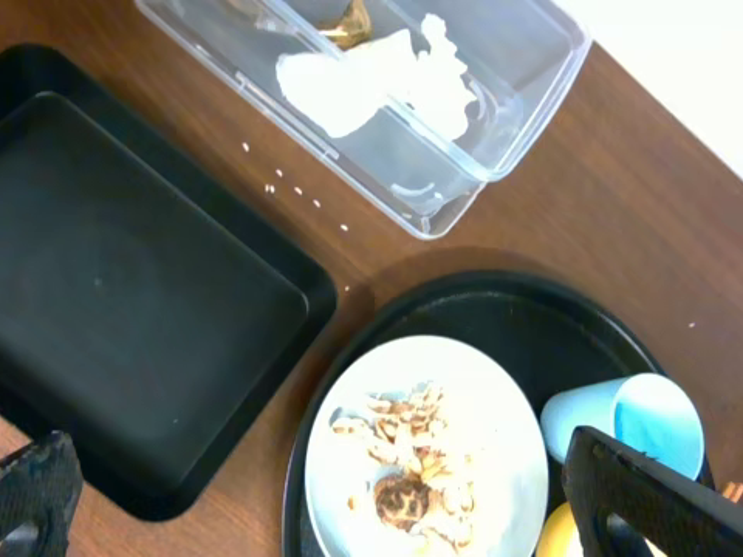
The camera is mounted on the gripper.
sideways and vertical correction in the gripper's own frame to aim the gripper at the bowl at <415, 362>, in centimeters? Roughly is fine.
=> right by 7cm, then down by 15cm
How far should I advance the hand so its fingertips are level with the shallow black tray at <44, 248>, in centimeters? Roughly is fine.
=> around 23cm
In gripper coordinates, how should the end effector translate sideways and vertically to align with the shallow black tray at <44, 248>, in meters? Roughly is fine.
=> left by 0.19m, then down by 0.05m
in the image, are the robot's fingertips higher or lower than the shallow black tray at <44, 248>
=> lower
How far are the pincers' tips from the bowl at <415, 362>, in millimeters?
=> around 286mm
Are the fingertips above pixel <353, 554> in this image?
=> yes
